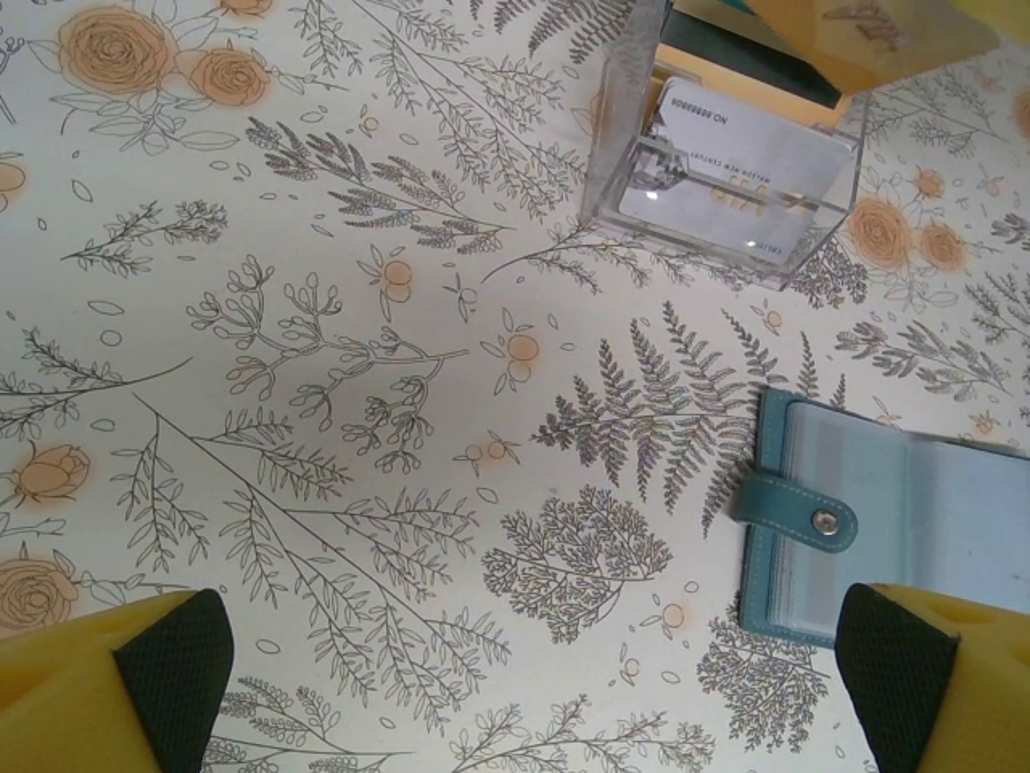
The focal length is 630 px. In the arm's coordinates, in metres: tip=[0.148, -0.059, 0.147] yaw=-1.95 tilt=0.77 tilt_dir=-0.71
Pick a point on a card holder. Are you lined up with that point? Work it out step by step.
Card holder: at (848, 500)
Spot straight below the gripper: (412, 583)
Error right in the picture ≈ 0.184 m
Error up in the picture ≈ 0.031 m
Picture right, in the arm's axes = (cos(yaw), sin(yaw)) = (cos(-1.95), sin(-1.95)) = (-0.370, -0.929)
Picture up, in the arm's axes = (-sin(yaw), cos(yaw)) = (0.929, -0.370)
Move = error right · picture right + error up · picture up = 0.184 · (-0.370, -0.929) + 0.031 · (0.929, -0.370) = (-0.039, -0.182) m
New position = tip + move = (0.148, -0.059) + (-0.039, -0.182) = (0.109, -0.241) m
Length of the move = √((-0.039)² + (-0.182)²) = 0.186 m
Lined up (within 0.02 m)? 0.186 ≥ 0.02, so no
